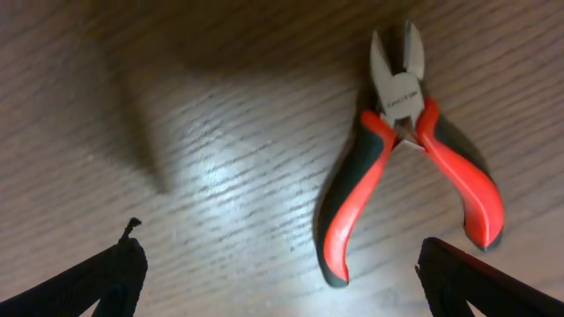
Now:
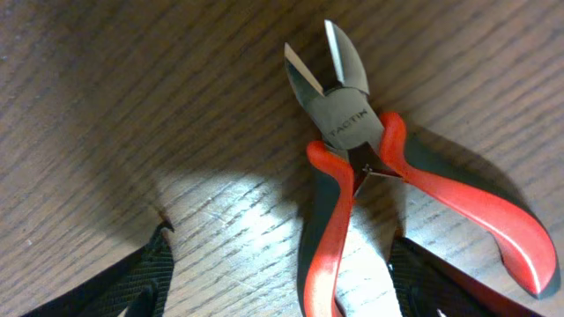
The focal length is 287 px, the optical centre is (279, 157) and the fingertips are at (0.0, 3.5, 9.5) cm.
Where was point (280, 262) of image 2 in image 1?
[307, 206]
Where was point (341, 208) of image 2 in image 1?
[378, 165]
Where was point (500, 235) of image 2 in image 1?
[478, 204]
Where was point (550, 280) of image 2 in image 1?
[495, 238]
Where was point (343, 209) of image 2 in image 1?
[379, 166]
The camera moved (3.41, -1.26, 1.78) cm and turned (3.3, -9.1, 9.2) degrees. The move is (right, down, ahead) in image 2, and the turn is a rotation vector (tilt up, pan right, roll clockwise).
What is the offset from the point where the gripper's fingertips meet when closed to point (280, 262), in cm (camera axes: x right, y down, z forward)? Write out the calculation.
Match in image 1: (307, 206)
Lens distortion: small
With the camera's turn undone = (307, 206) rotated by (-3.3, 9.1, -9.2) degrees = (364, 216)
Disparity in x = 364 - 280 = 84 px
Pixels from centre = 364 - 279 = 85 px
Depth = (focal length * move right - pixels from centre * move ahead) / disparity = (287 * 3.41 - 85 * 1.78) / 84 = (978.67 - 151.3) / 84 = 827.37 / 84 = 9.8 cm
Right of the camera = (x - centre x) * depth / focal length = (280 - 279) * 9.8 / 287 = 0.0 cm
Down from the camera = (y - centre y) * depth / focal length = (262 - 157) * 9.8 / 287 = 3.6 cm
From the fingertips = (right, down, depth) - fingertips = (0.0, 3.6, 9.8) - (0.0, 3.5, 9.5) = (0.0, 0.1, 0.3) cm
Would closing now pinch that exact spot? yes
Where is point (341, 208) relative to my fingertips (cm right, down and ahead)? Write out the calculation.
Match in image 1: (378, 165)
Lens distortion: small
With the camera's turn undone = (378, 165) rotated by (-3.3, 9.1, -9.2) degrees = (434, 162)
Disparity in x = 434 - 341 = 93 px
Pixels from centre = 434 - 279 = 155 px
Depth = (focal length * move right - pixels from centre * move ahead) / disparity = (287 * 3.41 - 155 * 1.78) / 93 = (978.67 - 275.9) / 93 = 702.77 / 93 = 7.6 cm
Right of the camera = (x - centre x) * depth / focal length = (341 - 279) * 7.6 / 287 = 1.6 cm
Down from the camera = (y - centre y) * depth / focal length = (208 - 157) * 7.6 / 287 = 1.4 cm
From the fingertips = (right, down, depth) - fingertips = (1.6, 1.4, 7.6) - (0.0, 3.5, 9.5) = (1.6, -2.1, -1.9) cm
Would closing now pinch that exact spot? no
